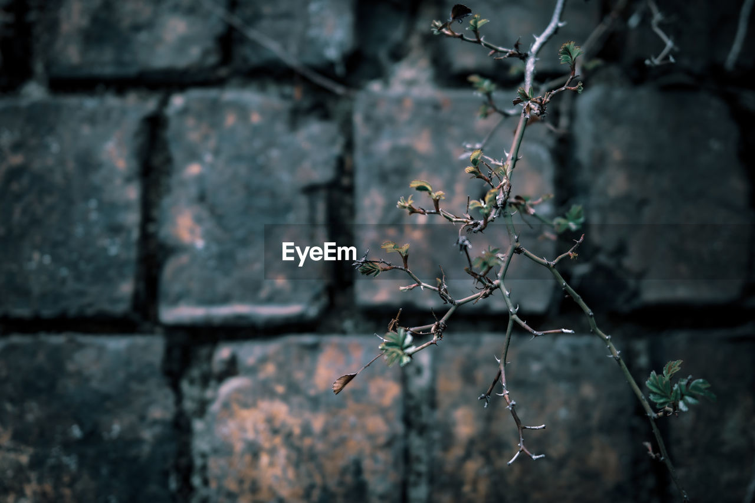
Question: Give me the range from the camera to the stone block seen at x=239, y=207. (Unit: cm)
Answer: About 35.6 centimetres

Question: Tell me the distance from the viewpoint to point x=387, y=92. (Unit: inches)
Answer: About 14.5 inches

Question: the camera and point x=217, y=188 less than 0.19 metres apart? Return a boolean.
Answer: False

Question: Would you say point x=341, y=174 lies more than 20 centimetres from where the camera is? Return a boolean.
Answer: True

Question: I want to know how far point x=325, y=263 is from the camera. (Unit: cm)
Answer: About 36.2 centimetres

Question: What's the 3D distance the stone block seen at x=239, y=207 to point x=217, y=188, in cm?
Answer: About 1.7 centimetres

